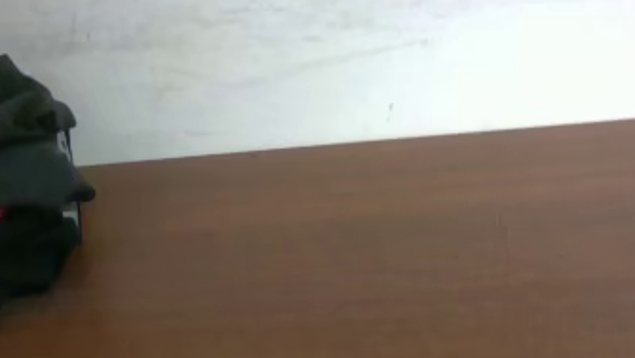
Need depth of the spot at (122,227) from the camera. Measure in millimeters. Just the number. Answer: 501
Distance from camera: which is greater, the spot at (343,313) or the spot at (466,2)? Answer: spot at (466,2)
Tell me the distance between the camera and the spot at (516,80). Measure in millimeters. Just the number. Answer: 640
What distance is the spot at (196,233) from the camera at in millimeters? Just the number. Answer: 487
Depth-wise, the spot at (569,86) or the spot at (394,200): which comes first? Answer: spot at (394,200)
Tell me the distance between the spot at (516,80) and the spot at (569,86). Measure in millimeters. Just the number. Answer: 53
